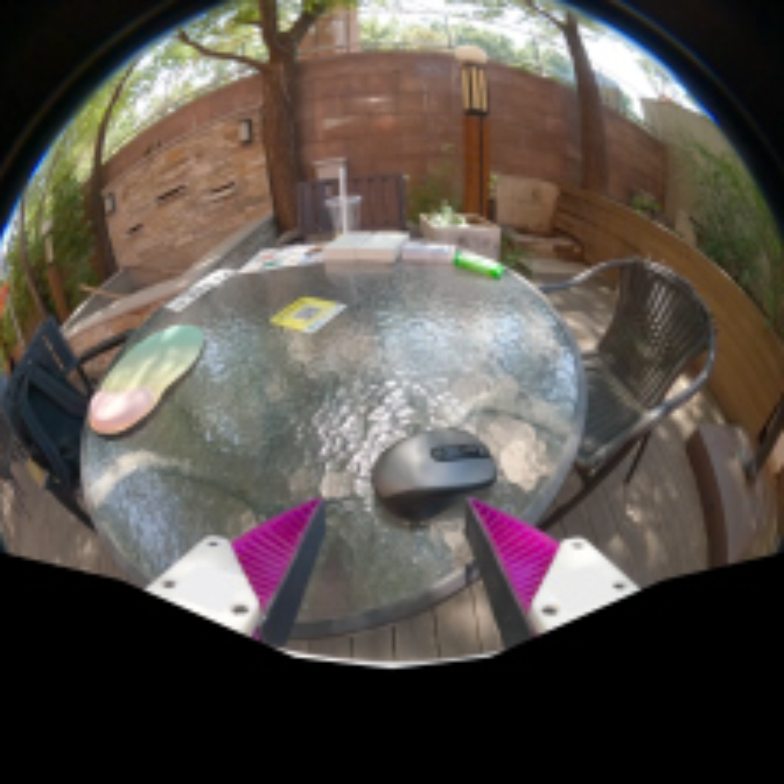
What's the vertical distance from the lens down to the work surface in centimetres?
21 centimeters
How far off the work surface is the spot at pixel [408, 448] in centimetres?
3 centimeters
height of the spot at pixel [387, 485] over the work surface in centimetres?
2 centimeters
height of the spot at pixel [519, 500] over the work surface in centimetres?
0 centimeters
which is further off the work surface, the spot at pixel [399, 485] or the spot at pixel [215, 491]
the spot at pixel [399, 485]
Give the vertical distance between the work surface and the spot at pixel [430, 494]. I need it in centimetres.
2 centimeters
